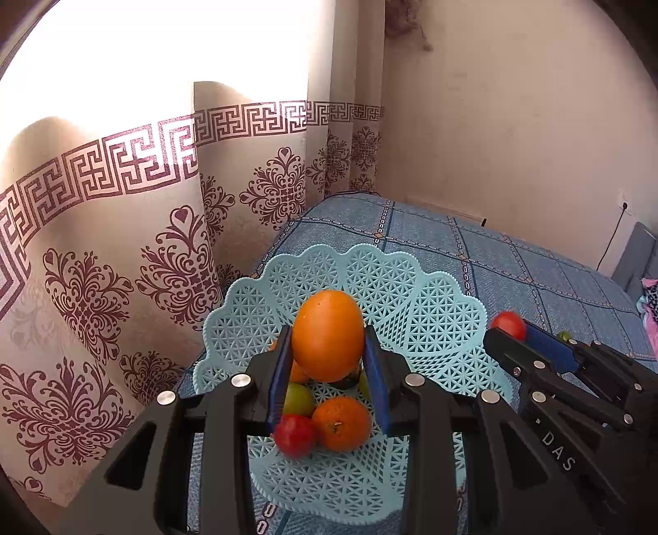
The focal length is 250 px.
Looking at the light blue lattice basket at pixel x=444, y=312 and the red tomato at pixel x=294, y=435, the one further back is the light blue lattice basket.
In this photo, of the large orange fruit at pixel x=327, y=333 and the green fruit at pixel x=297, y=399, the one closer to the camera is the large orange fruit.
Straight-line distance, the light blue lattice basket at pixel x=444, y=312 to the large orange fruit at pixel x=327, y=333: 14.5 centimeters.
